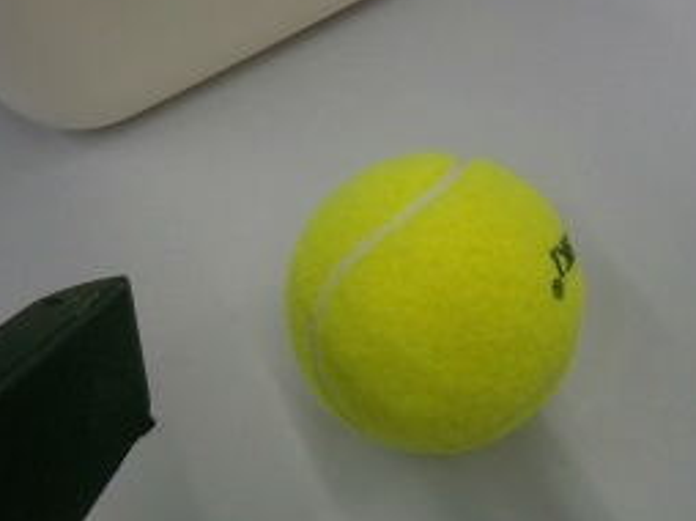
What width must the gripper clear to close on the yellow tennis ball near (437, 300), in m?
Approximately 0.061 meters.

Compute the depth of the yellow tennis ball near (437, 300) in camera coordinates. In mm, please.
Approximately 108 millimeters.

